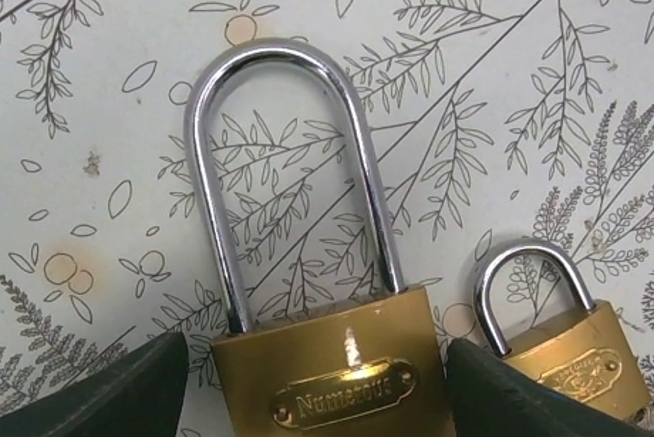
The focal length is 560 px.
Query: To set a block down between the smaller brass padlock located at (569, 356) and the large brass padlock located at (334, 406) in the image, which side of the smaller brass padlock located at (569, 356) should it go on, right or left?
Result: left
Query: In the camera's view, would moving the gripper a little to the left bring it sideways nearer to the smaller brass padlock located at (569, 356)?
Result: no
